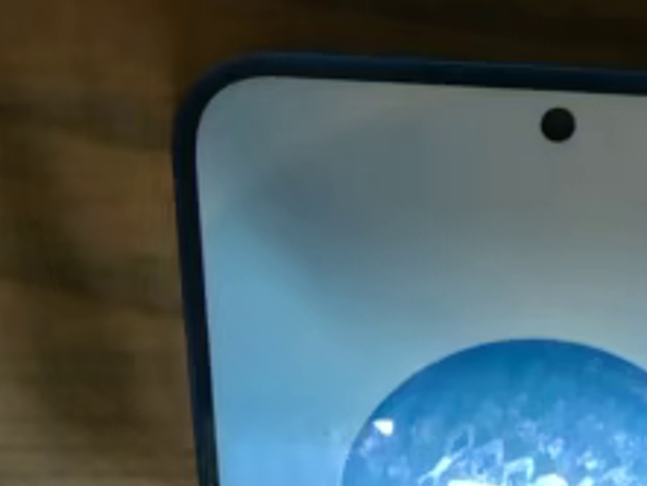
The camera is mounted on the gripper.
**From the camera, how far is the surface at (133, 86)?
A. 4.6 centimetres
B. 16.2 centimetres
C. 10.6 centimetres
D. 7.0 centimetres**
C.

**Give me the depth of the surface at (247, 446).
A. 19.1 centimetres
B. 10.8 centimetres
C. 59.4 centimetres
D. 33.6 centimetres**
B.

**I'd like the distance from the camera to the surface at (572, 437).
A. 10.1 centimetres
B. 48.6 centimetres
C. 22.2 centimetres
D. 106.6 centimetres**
A.

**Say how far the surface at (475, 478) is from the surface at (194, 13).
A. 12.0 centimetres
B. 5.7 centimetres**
B.

